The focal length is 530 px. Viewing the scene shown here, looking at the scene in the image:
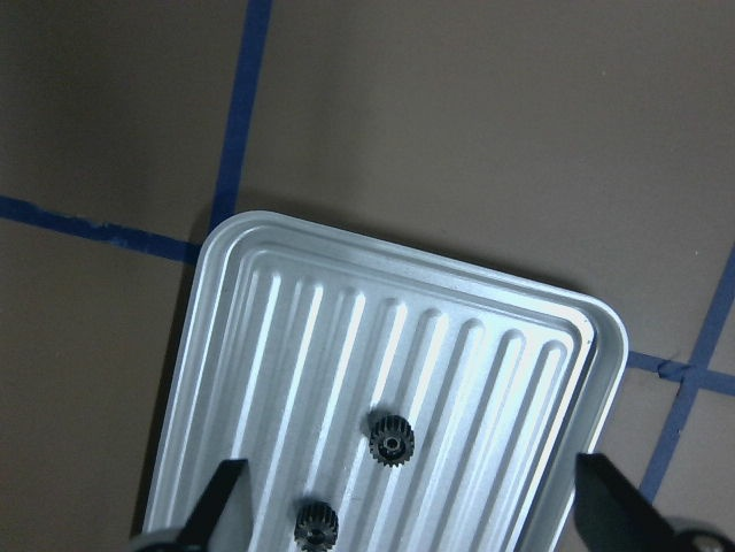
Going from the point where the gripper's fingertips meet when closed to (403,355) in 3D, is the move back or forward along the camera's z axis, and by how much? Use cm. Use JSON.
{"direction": "forward", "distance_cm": 9.7}

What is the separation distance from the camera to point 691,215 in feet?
0.806

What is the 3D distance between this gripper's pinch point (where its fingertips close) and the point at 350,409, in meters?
0.105

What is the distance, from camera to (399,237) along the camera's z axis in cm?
24.6

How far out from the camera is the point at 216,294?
0.246 m

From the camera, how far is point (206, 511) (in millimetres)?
118

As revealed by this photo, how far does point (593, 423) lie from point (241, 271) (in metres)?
0.182

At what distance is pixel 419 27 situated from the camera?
8.96 inches

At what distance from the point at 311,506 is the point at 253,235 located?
0.460 ft

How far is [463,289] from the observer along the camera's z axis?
9.83 inches

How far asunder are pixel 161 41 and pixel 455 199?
0.144m

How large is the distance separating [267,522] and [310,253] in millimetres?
143

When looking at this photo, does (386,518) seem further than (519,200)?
Yes

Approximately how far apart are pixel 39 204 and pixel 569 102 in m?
0.241

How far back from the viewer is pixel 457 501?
27.4cm

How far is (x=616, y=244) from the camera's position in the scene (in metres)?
0.248

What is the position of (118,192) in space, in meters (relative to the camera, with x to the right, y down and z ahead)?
(-0.113, -0.038, 0.241)

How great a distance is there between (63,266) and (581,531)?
236mm

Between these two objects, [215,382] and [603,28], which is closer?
[603,28]

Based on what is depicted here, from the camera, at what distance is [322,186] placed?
24.1 centimetres

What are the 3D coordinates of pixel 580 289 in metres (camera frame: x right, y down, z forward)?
(0.099, 0.006, 0.252)

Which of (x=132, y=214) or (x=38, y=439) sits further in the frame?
(x=38, y=439)

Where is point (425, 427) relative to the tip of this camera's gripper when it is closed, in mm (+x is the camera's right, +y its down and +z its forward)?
(16, 17, 105)

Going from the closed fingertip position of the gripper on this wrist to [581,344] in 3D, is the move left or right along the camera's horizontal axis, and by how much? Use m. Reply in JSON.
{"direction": "right", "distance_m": 0.090}

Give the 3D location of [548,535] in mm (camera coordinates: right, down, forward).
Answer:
(92, 133, 274)
